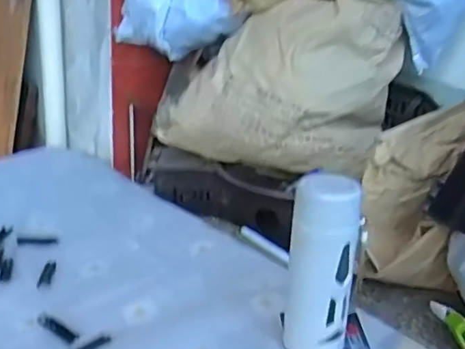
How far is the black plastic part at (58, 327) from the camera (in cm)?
67.9
